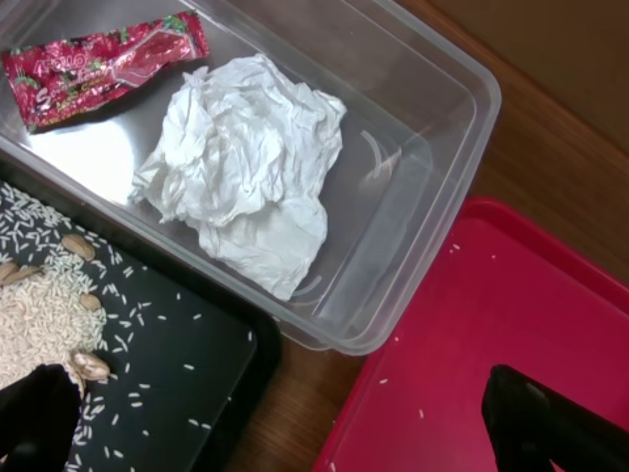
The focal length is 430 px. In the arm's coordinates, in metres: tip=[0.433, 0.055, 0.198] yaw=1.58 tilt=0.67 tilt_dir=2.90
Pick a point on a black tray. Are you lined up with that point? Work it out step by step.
Black tray: pixel (226, 342)
Where the gripper would land if lowered vertically: (220, 340)
Error right in the picture: about 0.004 m
Error up in the picture: about -0.001 m
Picture right, in the arm's axes = (cos(yaw), sin(yaw)) = (cos(1.58), sin(1.58)) = (-0.009, 1.000)
Picture up, in the arm's axes = (-sin(yaw), cos(yaw)) = (-1.000, -0.009)
Move = error right * picture right + error up * picture up = 0.004 * (-0.009, 1.000) + (-0.001) * (-1.000, -0.009) = (0.001, 0.004) m
Target = tip + move = (0.433, 0.055) + (0.001, 0.004) = (0.434, 0.059) m
Distance to move = sqrt(0.001^2 + 0.004^2) = 0.004 m
Lined up (within 0.02 m)? 0.004 < 0.02, so yes
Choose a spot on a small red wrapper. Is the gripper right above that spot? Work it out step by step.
Small red wrapper: pixel (68, 74)
Where the gripper would land if lowered vertically: (220, 340)
Error right in the picture: about -0.111 m
Error up in the picture: about 0.177 m
Picture right, in the arm's axes = (cos(yaw), sin(yaw)) = (cos(1.58), sin(1.58)) = (-0.009, 1.000)
Picture up, in the arm's axes = (-sin(yaw), cos(yaw)) = (-1.000, -0.009)
Move = error right * picture right + error up * picture up = -0.111 * (-0.009, 1.000) + 0.177 * (-1.000, -0.009) = (-0.176, -0.113) m
Target = tip + move = (0.433, 0.055) + (-0.176, -0.113) = (0.257, -0.058) m
Distance to move = sqrt((-0.176)^2 + (-0.113)^2) = 0.209 m
Lined up (within 0.02 m)? 0.209 >= 0.02, so no
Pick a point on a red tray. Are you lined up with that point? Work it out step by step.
Red tray: pixel (514, 306)
Where the gripper would land if lowered vertically: (220, 340)
Error right in the picture: about 0.233 m
Error up in the picture: about 0.027 m
Picture right, in the arm's axes = (cos(yaw), sin(yaw)) = (cos(1.58), sin(1.58)) = (-0.009, 1.000)
Picture up, in the arm's axes = (-sin(yaw), cos(yaw)) = (-1.000, -0.009)
Move = error right * picture right + error up * picture up = 0.233 * (-0.009, 1.000) + 0.027 * (-1.000, -0.009) = (-0.029, 0.233) m
Target = tip + move = (0.433, 0.055) + (-0.029, 0.233) = (0.404, 0.288) m
Distance to move = sqrt((-0.029)^2 + 0.233^2) = 0.235 m
Lined up (within 0.02 m)? 0.235 >= 0.02, so no
